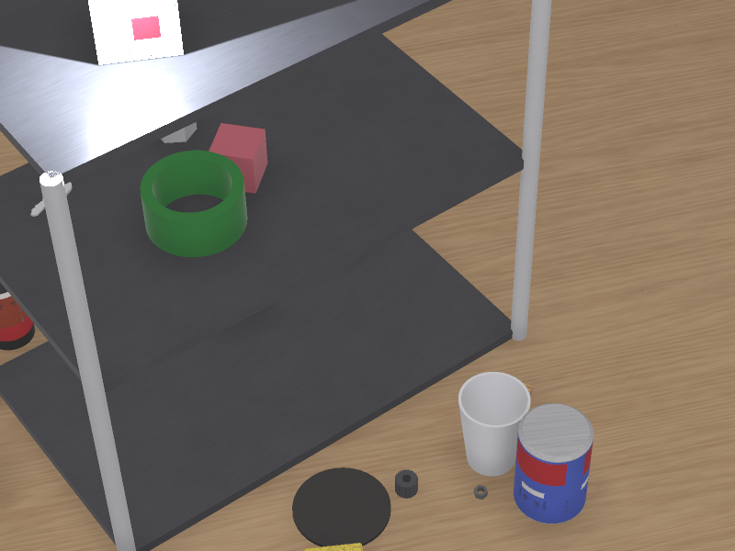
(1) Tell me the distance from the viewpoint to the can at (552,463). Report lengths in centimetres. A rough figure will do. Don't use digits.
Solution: One hundred sixty-seven centimetres
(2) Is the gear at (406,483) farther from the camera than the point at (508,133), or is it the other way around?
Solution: The point at (508,133)
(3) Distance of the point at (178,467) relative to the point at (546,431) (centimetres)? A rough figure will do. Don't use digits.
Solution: Thirty-nine centimetres
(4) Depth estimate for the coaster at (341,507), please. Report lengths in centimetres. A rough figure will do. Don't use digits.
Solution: One hundred seventy-six centimetres
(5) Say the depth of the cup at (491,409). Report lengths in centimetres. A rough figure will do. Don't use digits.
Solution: One hundred seventy-nine centimetres
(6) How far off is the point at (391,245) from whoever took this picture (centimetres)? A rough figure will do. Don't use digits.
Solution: Two hundred one centimetres
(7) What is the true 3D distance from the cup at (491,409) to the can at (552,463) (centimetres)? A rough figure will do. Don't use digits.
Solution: Fourteen centimetres
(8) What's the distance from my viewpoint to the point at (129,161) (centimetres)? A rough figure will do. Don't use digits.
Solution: One hundred seventy-four centimetres
